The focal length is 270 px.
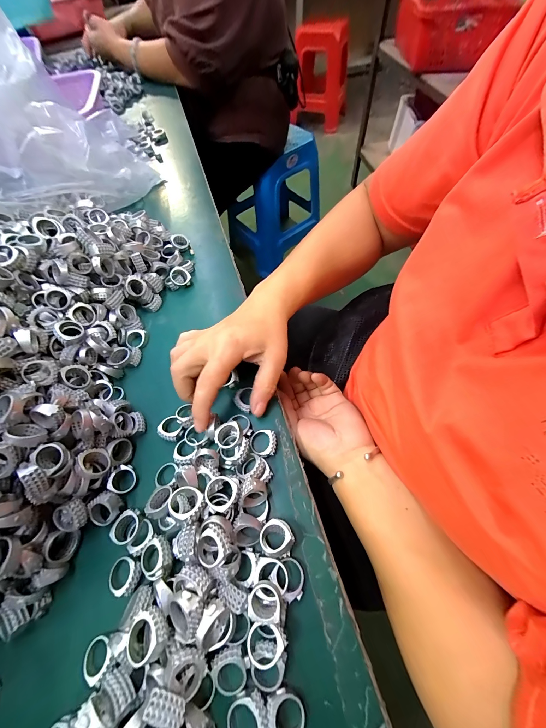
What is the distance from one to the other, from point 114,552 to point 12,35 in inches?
19.84

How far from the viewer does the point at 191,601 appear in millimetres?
166

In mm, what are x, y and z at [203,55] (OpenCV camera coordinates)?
(-147, -655, 562)

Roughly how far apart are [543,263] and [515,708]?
0.751 ft

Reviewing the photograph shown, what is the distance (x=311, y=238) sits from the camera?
0.296 metres

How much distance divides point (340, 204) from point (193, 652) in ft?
1.335

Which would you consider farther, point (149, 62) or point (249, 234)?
point (249, 234)

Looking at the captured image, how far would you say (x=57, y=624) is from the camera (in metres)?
0.195

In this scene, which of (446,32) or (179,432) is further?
(446,32)

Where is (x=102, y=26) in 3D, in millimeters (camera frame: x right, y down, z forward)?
(-377, -747, 586)

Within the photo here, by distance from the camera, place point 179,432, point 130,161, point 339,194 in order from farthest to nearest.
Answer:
point 339,194 → point 130,161 → point 179,432

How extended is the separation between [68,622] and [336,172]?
2039 millimetres

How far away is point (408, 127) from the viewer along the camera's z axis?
1116 millimetres

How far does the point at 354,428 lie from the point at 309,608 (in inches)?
5.48

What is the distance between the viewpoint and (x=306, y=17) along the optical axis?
1.229 meters

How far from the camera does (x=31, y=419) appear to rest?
20.9cm

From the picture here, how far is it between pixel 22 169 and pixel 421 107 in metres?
1.388

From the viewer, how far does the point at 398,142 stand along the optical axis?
1.181 meters

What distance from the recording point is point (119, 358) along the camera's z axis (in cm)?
29.7

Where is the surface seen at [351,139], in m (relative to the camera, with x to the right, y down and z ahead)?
(0.459, -1.316, 1.556)

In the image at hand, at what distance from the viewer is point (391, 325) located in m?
0.237

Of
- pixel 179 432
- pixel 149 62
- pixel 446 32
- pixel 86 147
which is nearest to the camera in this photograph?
pixel 179 432

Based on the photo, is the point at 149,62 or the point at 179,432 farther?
the point at 149,62
